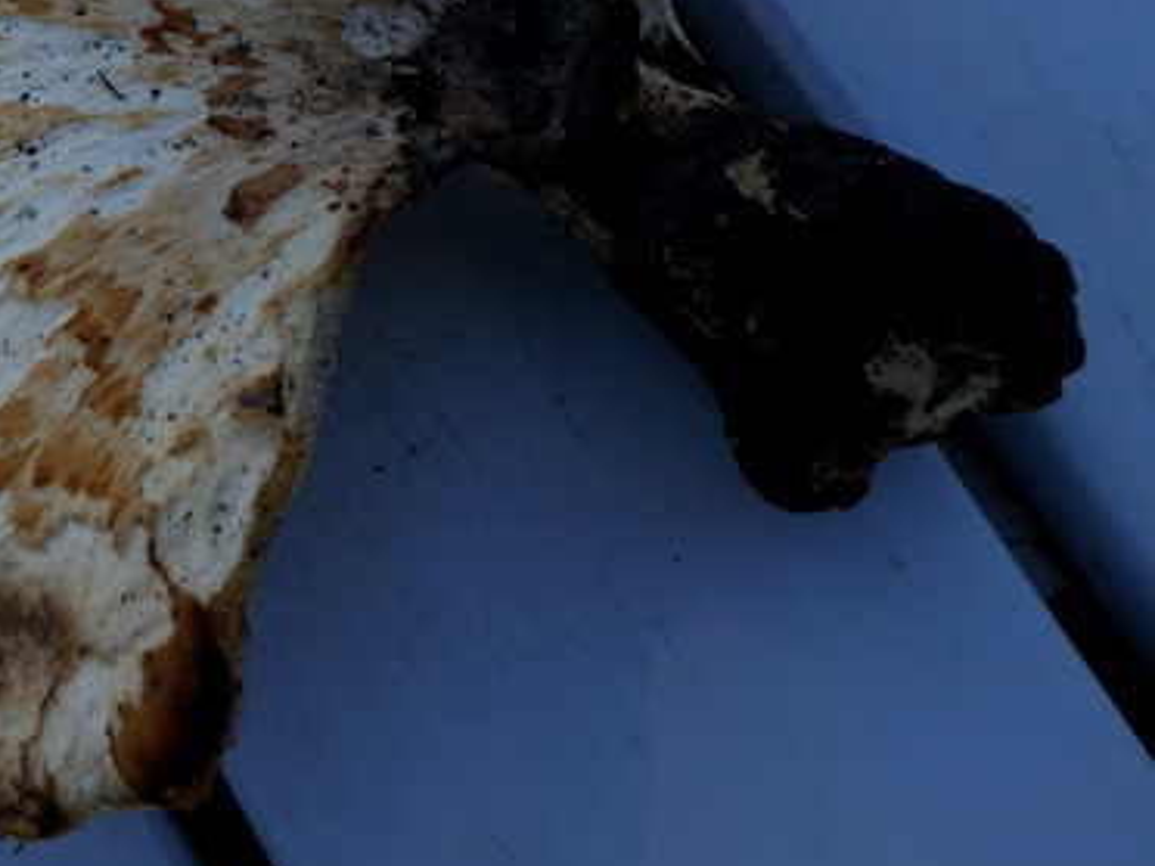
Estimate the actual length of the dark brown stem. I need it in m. 0.085 m
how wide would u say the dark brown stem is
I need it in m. 0.053 m
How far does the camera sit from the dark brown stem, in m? 0.344 m
